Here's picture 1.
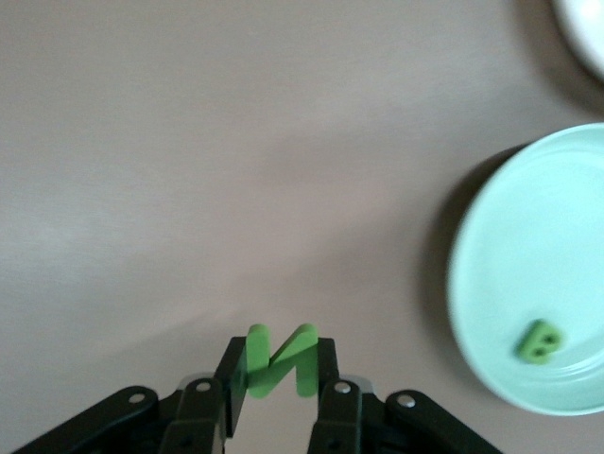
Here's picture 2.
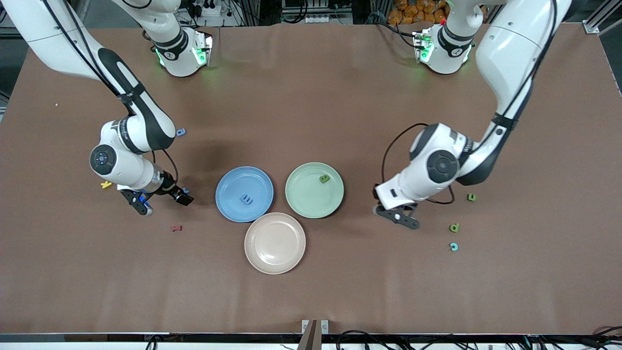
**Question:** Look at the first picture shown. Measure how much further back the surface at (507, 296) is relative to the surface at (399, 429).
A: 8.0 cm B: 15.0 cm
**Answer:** B: 15.0 cm

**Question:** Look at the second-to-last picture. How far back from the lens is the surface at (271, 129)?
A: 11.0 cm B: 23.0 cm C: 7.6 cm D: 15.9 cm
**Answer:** B: 23.0 cm

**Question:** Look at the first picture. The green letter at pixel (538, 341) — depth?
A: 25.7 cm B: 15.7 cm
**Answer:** A: 25.7 cm

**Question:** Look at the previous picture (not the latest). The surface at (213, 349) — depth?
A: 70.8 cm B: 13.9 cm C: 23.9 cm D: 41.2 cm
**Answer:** C: 23.9 cm

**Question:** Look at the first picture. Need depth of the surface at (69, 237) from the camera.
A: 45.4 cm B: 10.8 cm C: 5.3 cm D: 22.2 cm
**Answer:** D: 22.2 cm

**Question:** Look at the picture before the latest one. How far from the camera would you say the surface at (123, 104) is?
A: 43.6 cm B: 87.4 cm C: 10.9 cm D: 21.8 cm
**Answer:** D: 21.8 cm

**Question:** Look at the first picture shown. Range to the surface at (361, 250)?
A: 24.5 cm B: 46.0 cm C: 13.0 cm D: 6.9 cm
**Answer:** A: 24.5 cm

